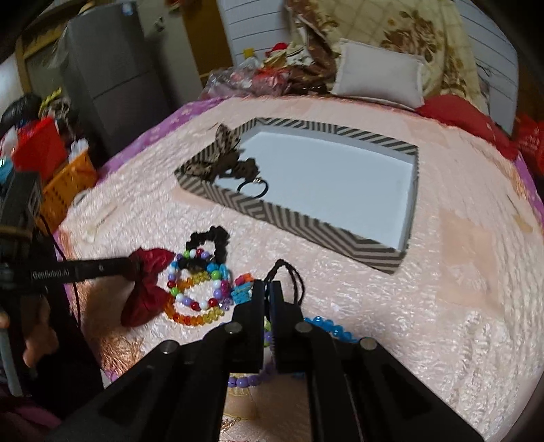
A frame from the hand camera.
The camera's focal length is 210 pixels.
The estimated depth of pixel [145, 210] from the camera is 31cm.
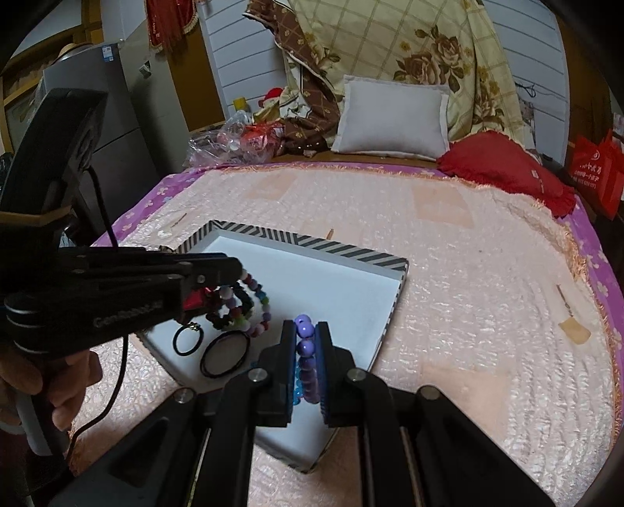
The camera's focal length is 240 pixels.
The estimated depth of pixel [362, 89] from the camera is 71cm.
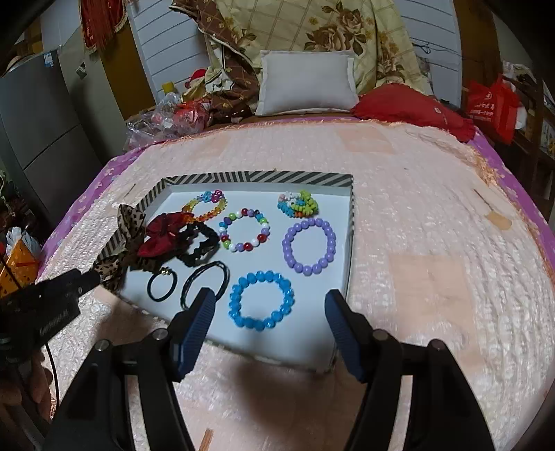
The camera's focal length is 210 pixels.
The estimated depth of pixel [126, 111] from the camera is 101cm.
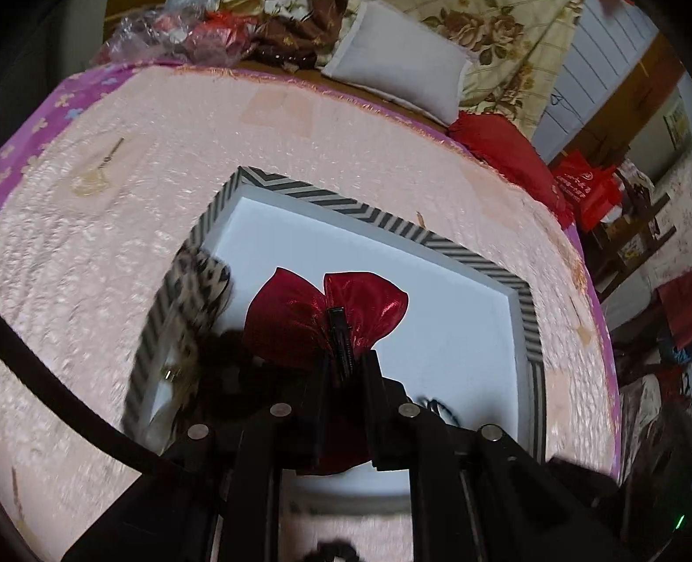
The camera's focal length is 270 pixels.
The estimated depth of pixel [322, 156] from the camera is 30cm.
